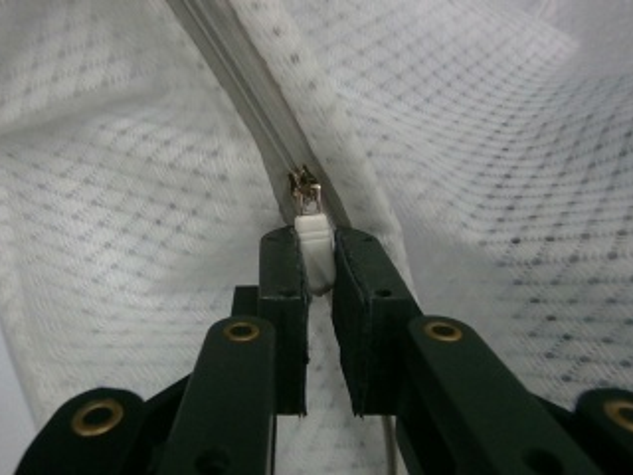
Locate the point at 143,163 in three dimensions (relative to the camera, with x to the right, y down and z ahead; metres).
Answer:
(-0.041, -0.018, 0.099)

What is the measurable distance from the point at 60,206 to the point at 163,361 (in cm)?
5.6

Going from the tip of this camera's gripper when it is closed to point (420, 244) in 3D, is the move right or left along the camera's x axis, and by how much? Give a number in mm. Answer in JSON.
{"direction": "right", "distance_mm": 36}

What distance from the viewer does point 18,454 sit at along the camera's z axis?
101 mm

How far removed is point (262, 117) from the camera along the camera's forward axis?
0.09 meters

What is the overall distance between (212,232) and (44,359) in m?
0.06

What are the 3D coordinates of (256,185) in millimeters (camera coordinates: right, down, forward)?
(-14, -12, 97)

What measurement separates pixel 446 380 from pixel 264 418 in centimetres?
2.4

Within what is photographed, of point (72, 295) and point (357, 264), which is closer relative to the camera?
point (357, 264)

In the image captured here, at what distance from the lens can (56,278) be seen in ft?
0.40

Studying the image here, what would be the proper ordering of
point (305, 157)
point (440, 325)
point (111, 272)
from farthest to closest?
1. point (111, 272)
2. point (305, 157)
3. point (440, 325)

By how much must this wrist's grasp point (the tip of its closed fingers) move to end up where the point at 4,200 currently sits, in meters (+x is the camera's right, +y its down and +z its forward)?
(-0.096, -0.018, 0.013)

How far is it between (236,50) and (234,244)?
43 mm

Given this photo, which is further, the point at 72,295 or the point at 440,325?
the point at 72,295

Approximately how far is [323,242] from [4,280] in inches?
3.81

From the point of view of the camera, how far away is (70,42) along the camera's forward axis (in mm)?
121

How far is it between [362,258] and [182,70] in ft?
0.19

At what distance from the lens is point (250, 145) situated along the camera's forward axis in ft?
0.31

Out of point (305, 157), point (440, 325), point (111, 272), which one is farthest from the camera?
point (111, 272)

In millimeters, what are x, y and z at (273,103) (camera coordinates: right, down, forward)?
(-9, -28, 91)

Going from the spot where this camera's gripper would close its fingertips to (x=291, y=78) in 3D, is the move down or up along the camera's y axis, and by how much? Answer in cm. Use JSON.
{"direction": "up", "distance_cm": 3.8}

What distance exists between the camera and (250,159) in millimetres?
96

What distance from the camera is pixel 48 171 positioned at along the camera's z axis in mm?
124

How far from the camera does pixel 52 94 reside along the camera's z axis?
0.12 metres

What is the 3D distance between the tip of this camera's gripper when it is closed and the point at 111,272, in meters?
0.06

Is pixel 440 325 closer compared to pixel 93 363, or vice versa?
pixel 440 325

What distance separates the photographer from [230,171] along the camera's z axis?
97 mm
